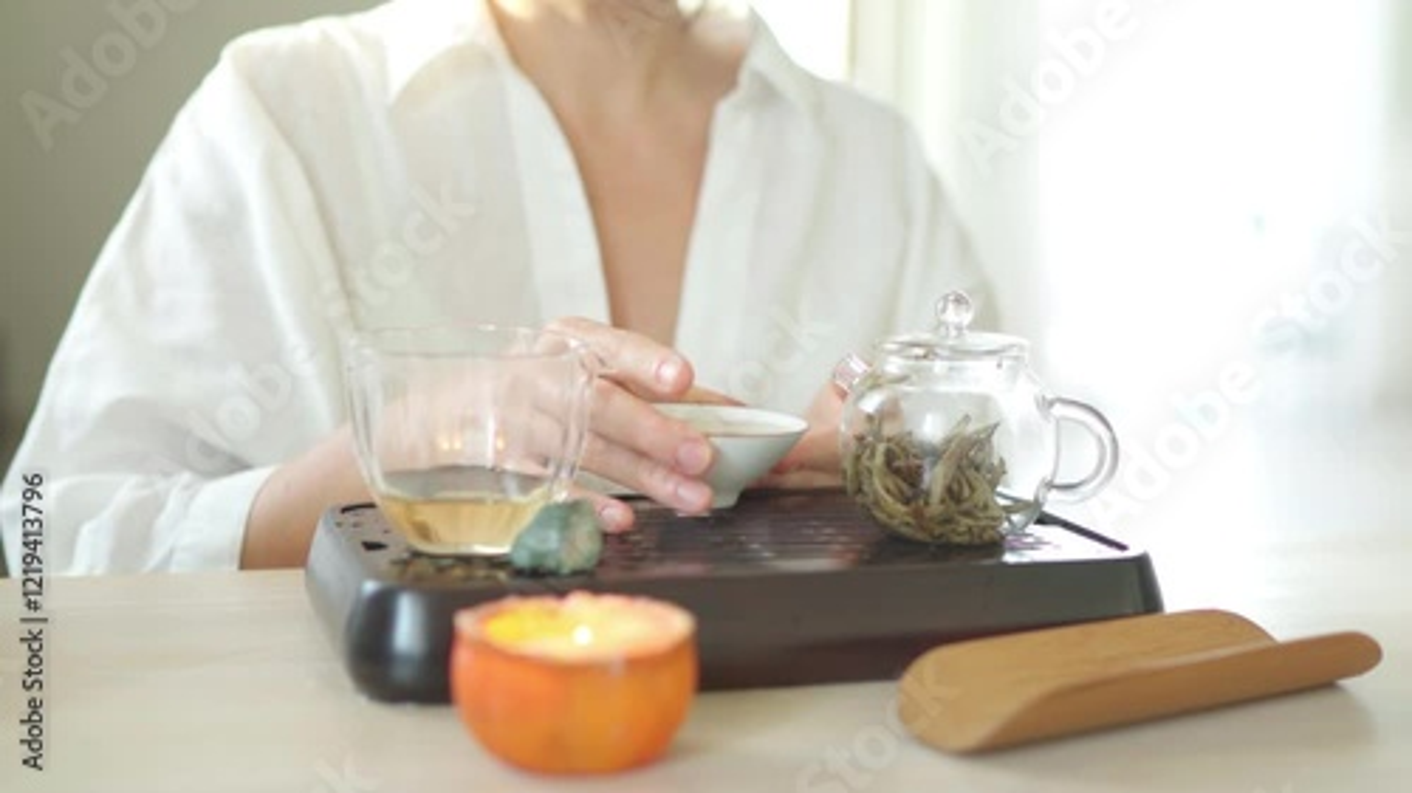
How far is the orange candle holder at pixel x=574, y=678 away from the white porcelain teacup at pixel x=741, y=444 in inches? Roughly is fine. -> I get 11 inches.
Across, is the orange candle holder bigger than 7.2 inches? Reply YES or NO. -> NO.
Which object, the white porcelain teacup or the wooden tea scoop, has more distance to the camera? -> Farther: the white porcelain teacup
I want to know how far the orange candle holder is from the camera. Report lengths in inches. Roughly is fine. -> I'd say 37 inches.
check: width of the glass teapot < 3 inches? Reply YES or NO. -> NO.
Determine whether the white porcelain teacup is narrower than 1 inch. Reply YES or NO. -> NO.
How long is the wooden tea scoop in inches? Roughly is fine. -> I'd guess 7 inches.
